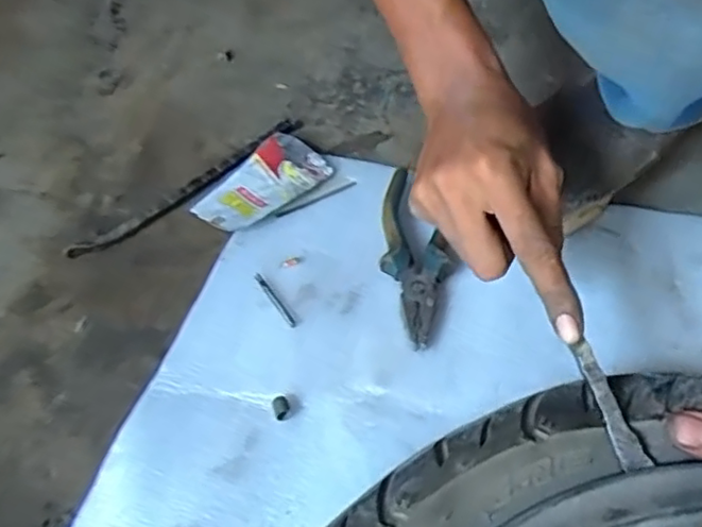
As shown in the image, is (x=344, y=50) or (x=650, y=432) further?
(x=344, y=50)

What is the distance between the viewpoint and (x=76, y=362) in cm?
45.4

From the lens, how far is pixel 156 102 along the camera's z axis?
2.063 feet

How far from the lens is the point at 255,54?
26.34 inches

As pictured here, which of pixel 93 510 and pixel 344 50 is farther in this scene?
pixel 344 50

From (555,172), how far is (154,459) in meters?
0.287

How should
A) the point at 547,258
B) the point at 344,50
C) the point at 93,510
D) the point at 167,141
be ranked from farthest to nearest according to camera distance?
the point at 344,50 > the point at 167,141 > the point at 93,510 > the point at 547,258

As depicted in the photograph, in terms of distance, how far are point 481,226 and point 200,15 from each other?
1.635 ft

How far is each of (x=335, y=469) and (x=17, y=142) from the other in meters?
0.425

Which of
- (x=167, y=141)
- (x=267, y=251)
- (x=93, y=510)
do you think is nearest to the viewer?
(x=93, y=510)

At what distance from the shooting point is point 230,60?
2.172ft

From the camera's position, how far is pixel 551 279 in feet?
1.098

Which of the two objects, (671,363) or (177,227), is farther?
(177,227)

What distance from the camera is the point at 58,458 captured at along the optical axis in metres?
0.418

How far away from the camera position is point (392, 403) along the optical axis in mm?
420

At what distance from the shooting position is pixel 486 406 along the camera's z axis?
16.21 inches

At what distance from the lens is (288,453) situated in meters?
0.404

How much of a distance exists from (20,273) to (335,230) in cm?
23.5

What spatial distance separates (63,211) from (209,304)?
16.3 cm

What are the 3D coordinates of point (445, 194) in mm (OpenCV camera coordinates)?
(52, -38, 362)

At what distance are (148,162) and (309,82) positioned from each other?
17.0 cm

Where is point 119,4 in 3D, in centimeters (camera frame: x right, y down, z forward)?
(-25.3, -28.3, 73.1)

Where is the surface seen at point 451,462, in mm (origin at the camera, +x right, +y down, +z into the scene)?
(46, 91, 304)
